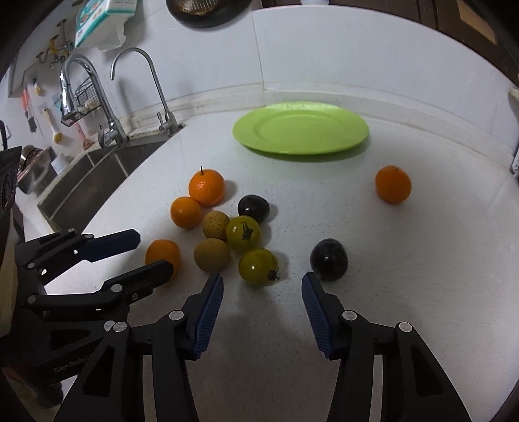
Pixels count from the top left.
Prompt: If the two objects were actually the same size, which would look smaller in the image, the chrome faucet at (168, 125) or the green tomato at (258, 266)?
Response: the chrome faucet

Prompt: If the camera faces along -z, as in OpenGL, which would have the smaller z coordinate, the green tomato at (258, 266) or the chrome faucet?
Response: the chrome faucet

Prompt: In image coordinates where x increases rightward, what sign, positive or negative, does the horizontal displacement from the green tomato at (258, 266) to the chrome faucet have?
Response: negative

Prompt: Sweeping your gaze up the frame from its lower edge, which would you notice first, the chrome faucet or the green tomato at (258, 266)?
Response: the green tomato

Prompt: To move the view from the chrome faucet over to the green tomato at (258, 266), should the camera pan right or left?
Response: right

